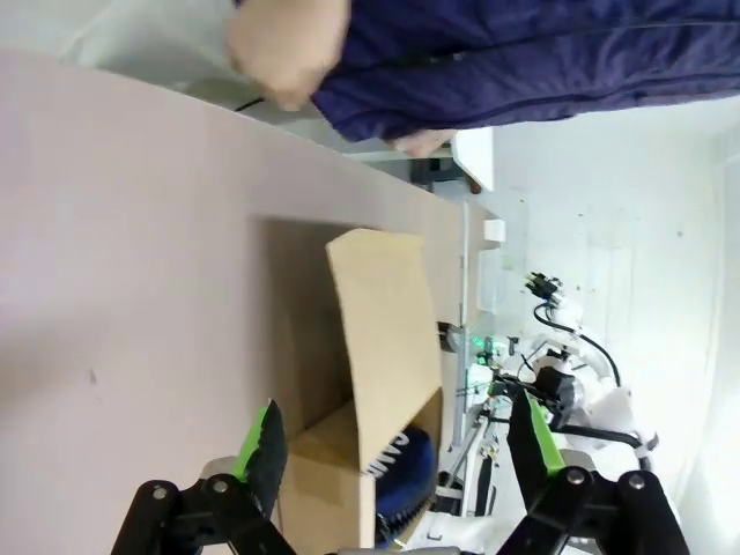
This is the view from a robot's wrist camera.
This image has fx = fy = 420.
<question>the camera and pixel (656, 146) less than 190 cm apart? Answer yes or no.</question>
<answer>No</answer>
<question>Looking at this photo, what's the depth of pixel (328, 510), in cm? Roughly is fine.</question>
<answer>33 cm</answer>
<question>For this image, determine the depth of pixel (636, 534). (in cm) Roughly is fine.</question>
<answer>7 cm</answer>
<question>Any idea how far pixel (133, 293) is from pixel (448, 345), in cm? Roughly is fine.</question>
<answer>68 cm</answer>
<question>Straight-line distance, pixel (668, 490) to pixel (328, 510), in cm? Roughly is fine.</question>
<answer>396 cm</answer>
<question>What's the range from the camera to pixel (627, 488), in cm? Roughly is fine.</question>
<answer>8 cm</answer>
<question>Tell me which of pixel (448, 345) and pixel (133, 293) is more distant from the lens.</question>
<answer>Pixel (448, 345)</answer>
<question>In this picture, how far from the camera is pixel (668, 490), in cm? Roughly is fine.</question>
<answer>272 cm</answer>
